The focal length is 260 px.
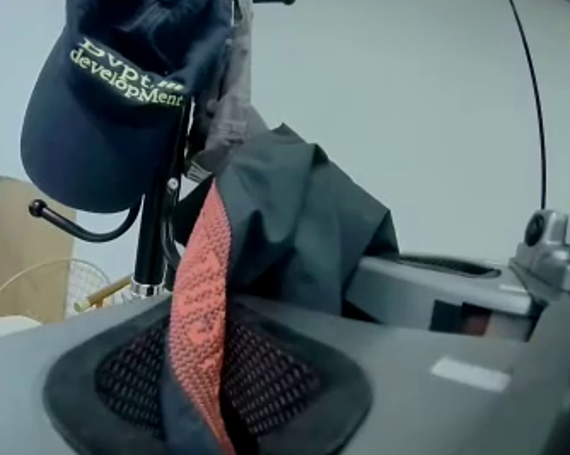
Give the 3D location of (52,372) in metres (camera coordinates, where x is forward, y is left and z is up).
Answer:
(0.045, 0.052, -0.040)

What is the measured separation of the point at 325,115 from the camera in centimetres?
101.7

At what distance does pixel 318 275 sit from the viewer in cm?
12.1

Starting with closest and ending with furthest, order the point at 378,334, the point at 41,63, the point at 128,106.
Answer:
1. the point at 378,334
2. the point at 128,106
3. the point at 41,63

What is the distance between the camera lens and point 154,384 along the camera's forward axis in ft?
0.27

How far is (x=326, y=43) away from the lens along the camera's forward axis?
1.00 m

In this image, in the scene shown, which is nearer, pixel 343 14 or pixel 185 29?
pixel 185 29

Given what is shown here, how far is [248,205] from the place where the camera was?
0.316ft

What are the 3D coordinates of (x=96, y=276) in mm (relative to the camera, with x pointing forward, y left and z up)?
(872, 737, -241)

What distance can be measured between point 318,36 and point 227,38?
1.06 m

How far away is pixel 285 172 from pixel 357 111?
1.05 m

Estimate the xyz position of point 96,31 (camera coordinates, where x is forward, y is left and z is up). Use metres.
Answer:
(0.108, 0.121, 0.132)

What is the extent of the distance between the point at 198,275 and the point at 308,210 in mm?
53

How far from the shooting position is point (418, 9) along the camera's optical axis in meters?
0.98

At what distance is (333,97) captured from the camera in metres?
1.01

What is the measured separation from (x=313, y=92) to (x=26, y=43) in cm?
169.5

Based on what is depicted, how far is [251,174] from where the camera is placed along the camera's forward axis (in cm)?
10.2

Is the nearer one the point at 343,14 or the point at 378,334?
the point at 378,334

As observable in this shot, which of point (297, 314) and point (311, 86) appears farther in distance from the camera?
point (311, 86)

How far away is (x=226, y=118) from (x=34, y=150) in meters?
0.16

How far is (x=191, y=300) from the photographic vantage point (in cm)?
8.1

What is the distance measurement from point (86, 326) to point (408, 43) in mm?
1402

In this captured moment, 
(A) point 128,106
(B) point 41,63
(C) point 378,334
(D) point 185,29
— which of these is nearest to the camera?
(C) point 378,334
